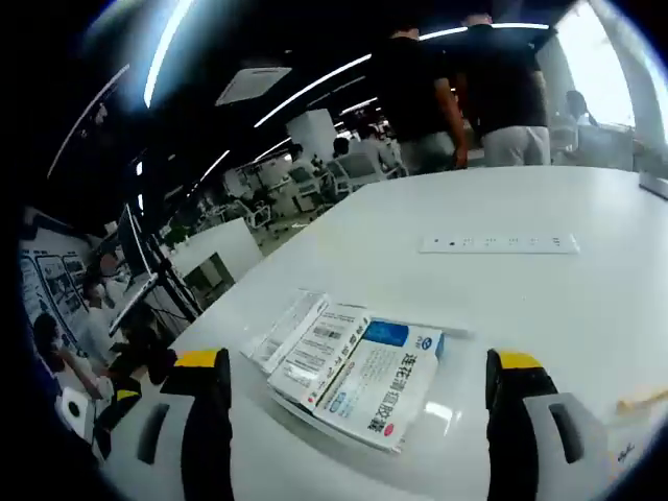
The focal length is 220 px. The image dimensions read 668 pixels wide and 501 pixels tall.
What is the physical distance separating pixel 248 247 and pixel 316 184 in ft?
5.35

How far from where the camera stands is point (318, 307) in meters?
0.24

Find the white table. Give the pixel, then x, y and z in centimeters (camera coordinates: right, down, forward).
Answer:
[522, 303], at (20.4, 6.1, 21.2)

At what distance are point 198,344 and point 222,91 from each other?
3.37m

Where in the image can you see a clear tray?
(459, 402)

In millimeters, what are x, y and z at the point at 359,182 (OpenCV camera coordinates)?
(31, -797, 2368)

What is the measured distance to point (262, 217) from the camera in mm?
3435

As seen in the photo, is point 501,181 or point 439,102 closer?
point 501,181

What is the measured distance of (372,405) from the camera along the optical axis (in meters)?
0.15

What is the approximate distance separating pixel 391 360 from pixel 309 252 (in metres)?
0.42

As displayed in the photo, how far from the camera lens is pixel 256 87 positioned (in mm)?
2335

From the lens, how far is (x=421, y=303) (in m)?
0.28

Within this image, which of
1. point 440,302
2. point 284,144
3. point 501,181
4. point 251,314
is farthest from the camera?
point 284,144

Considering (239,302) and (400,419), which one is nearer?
(400,419)

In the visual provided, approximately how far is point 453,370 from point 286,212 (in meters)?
4.53

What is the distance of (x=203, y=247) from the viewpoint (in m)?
1.60

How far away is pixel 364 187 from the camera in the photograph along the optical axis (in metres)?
1.02

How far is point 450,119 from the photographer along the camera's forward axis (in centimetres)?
88.9

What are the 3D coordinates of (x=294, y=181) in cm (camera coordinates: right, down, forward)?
(-97.7, -114.8, 325.9)
